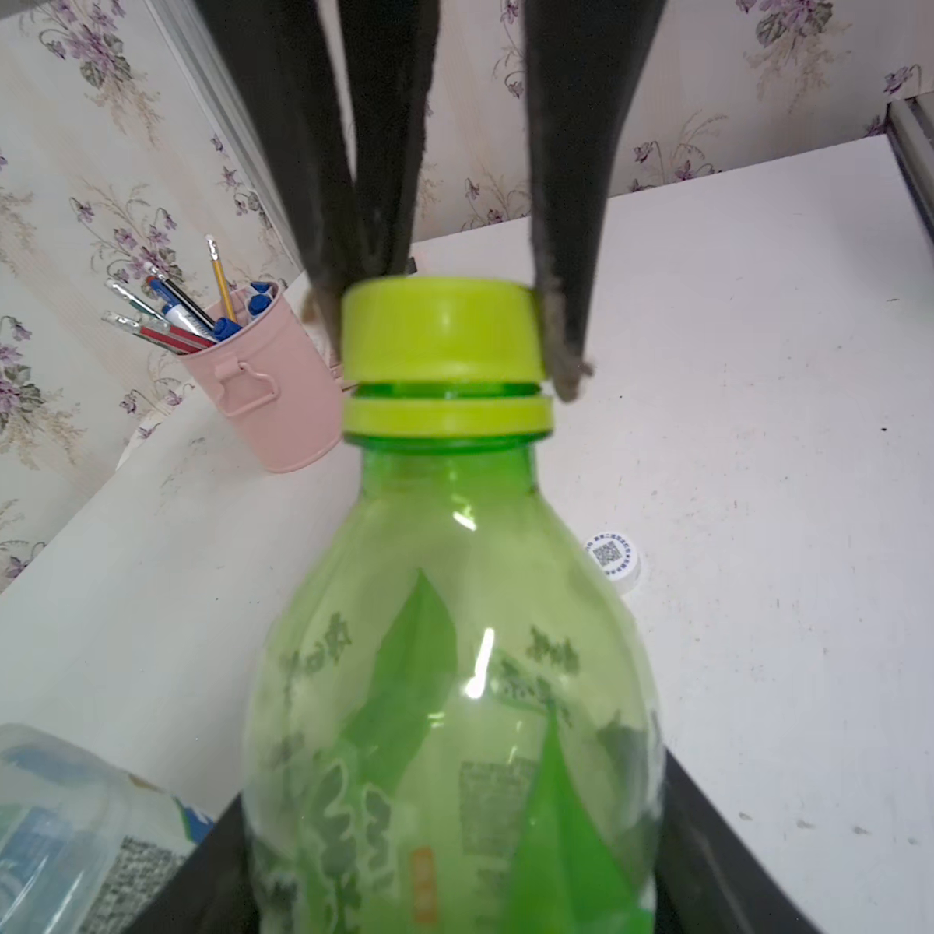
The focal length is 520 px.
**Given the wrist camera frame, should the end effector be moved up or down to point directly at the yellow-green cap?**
Up.

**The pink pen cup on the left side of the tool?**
Yes.

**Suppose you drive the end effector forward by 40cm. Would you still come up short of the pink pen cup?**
No.

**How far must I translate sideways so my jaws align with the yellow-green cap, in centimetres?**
0.5cm to the left.

